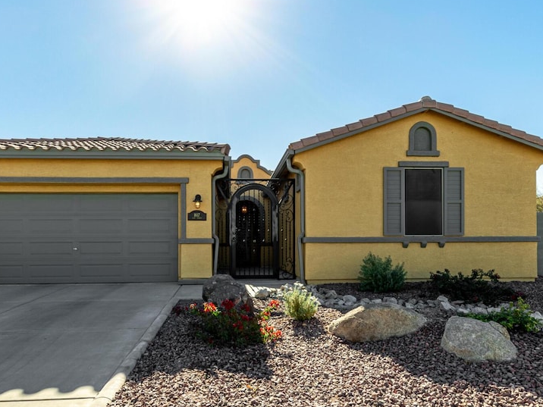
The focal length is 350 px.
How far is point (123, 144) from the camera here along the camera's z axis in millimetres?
9861

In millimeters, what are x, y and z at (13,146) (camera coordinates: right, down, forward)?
(-6369, -1398, 8289)

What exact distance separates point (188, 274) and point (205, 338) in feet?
14.8

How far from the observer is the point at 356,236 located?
28.1ft

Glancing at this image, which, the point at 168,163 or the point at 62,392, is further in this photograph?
the point at 168,163

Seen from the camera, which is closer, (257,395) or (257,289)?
(257,395)

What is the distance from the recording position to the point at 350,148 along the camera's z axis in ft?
28.5

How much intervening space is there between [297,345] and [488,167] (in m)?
7.43

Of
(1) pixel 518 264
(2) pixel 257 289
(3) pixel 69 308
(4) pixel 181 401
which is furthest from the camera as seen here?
(1) pixel 518 264

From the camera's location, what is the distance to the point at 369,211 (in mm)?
8663

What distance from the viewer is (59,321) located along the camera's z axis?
201 inches

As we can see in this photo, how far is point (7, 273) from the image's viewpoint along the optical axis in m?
8.37

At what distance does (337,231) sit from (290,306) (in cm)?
370

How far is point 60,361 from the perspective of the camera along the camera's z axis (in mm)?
3629

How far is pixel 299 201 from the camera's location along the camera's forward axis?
9098 mm

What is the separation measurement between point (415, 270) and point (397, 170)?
2463 millimetres

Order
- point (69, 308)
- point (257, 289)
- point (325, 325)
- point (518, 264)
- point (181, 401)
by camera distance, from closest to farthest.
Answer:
point (181, 401)
point (325, 325)
point (69, 308)
point (257, 289)
point (518, 264)

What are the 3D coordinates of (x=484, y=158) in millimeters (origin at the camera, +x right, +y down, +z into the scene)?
(5184, -1066, 9108)

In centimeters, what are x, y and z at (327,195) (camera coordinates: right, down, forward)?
(133, -18, 856)

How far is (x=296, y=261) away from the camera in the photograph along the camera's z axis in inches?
377

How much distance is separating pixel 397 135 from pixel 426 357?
6.09 meters

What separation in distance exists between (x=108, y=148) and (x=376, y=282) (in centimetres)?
695

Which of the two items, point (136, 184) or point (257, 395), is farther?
point (136, 184)
